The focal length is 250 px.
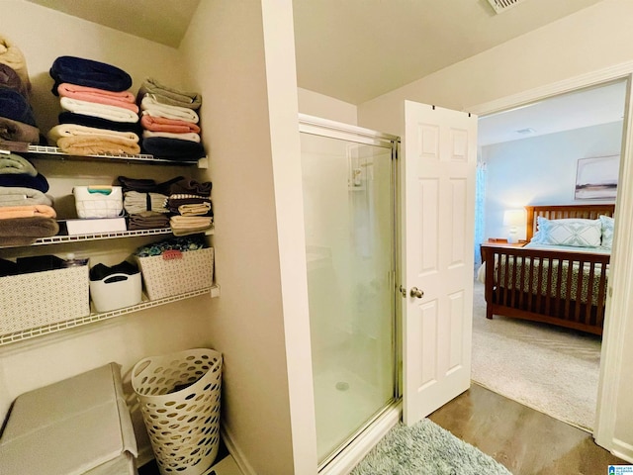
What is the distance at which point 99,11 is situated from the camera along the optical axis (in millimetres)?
1206

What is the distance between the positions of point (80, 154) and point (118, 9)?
753mm

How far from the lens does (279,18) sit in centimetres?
85

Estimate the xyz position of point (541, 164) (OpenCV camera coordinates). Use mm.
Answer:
(3887, -1256, 4391)

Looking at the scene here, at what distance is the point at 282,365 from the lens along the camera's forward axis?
0.97 meters

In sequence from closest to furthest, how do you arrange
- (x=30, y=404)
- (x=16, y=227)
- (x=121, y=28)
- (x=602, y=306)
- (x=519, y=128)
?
(x=16, y=227)
(x=30, y=404)
(x=121, y=28)
(x=602, y=306)
(x=519, y=128)

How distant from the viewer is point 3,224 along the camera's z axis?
0.86m

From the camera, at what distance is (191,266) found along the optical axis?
4.42ft

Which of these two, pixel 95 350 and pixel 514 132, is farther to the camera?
pixel 514 132

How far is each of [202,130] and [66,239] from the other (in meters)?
0.79

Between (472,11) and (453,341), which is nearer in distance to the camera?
(472,11)

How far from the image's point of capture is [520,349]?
243 centimetres

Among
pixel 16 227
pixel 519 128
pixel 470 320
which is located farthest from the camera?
pixel 519 128

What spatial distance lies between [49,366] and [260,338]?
1.07 metres

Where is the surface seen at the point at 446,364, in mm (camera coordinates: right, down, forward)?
(900, 880, 1759)

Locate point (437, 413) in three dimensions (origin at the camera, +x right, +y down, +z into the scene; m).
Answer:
(0.83, 1.20, 1.74)

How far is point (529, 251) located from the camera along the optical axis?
108 inches

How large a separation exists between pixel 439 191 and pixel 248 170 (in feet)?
3.92

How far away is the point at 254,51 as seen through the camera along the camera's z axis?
0.89 m

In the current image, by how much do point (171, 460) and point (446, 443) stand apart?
4.90 feet

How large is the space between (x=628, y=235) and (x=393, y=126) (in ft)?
5.46

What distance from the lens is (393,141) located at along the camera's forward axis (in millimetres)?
1643

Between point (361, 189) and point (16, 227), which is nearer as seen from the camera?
point (16, 227)
